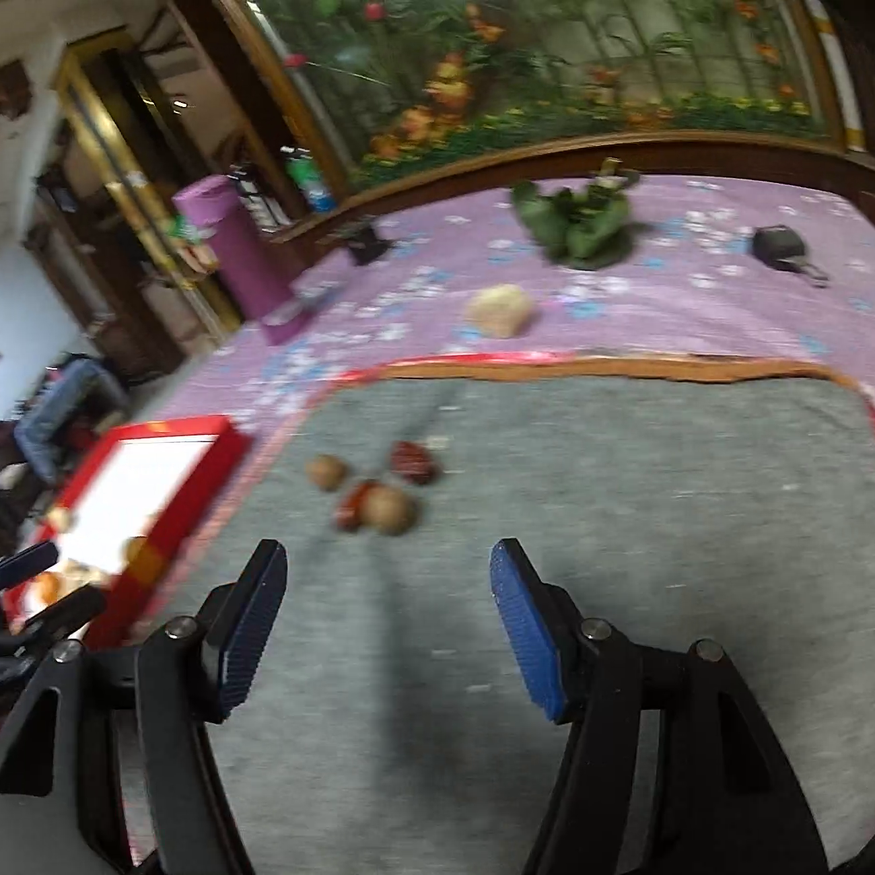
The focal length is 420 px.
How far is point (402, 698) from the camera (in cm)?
13.9
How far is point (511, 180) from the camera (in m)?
1.05
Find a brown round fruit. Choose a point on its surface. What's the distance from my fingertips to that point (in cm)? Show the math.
Where the fingertips would meet: pixel (389, 559), depth ~ 12.9 cm
Brown round fruit: pixel (389, 509), depth ~ 19.1 cm
Ahead = object depth - fingertip depth = 19.1 - 12.9 = 6.2 cm
Right of the fingertips ~ 0.0 cm
Down from the fingertips ~ -0.7 cm
Distance = sqrt(ahead**2 + right**2 + down**2) = sqrt(6.2**2 + 0.0**2 + (-0.7)**2) = 6.2 cm
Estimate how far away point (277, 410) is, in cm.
35.6
